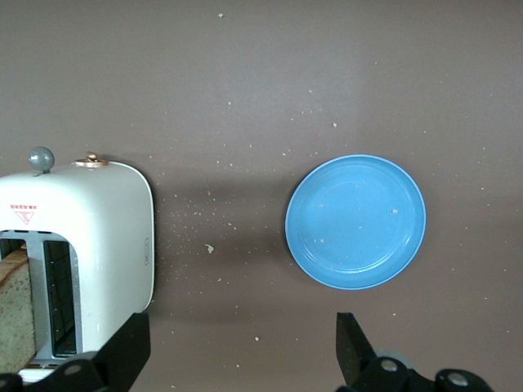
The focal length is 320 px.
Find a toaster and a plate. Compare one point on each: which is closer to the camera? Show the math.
Toaster: pixel (80, 216), depth ≈ 29.8 cm
Plate: pixel (356, 218), depth ≈ 46.3 cm
Compare the depths: 29.8 < 46.3
Answer: toaster
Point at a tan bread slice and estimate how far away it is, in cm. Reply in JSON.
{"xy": [17, 324], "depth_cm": 29.9}
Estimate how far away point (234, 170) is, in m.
0.452
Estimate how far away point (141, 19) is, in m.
0.410
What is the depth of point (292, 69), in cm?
42.6
